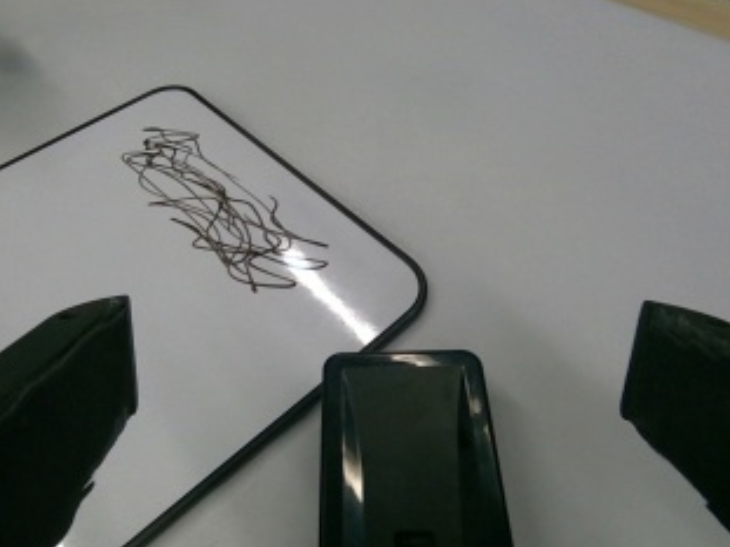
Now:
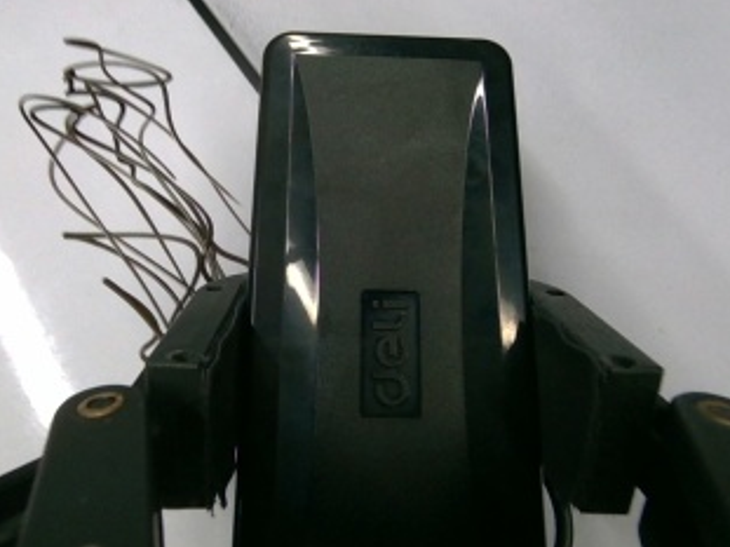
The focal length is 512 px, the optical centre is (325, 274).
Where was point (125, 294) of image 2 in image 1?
[182, 222]
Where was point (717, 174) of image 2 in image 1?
[488, 139]
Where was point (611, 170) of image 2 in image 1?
[432, 144]
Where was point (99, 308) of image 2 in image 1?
[169, 230]
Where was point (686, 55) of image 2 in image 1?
[466, 94]
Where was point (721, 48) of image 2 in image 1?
[484, 90]
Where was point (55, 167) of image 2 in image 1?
[141, 178]
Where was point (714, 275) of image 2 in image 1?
[492, 179]
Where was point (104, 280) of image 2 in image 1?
[171, 218]
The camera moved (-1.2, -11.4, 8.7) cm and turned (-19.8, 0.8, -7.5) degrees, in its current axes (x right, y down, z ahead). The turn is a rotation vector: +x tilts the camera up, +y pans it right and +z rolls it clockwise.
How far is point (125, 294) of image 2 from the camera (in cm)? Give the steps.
Match in image 1: (182, 222)
Lens distortion: small
Without the rotation = (182, 222) rotated by (19.8, -0.8, 7.5) degrees = (179, 7)
Disparity in y = 7 - 294 = -287 px
Pixels from centre = 7 - 274 = -267 px
Depth = (focal length * move down - pixels from centre * move ahead) / disparity = (512 * (-11.4) - (-267) * 8.7) / (-287) = (-5836.8 - (-2322.9)) / (-287) = -3513.9 / (-287) = 12.2 cm
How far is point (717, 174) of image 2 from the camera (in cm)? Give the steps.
Match in image 1: (488, 139)
Lens distortion: small
Without the rotation = (488, 139) rotated by (19.8, -0.8, 7.5) degrees = (538, -49)
Disparity in y = -49 - 174 = -223 px
Pixels from centre = -49 - 274 = -323 px
Depth = (focal length * move down - pixels from centre * move ahead) / disparity = (512 * (-11.4) - (-323) * 8.7) / (-223) = (-5836.8 - (-2810.1)) / (-223) = -3026.7 / (-223) = 13.6 cm
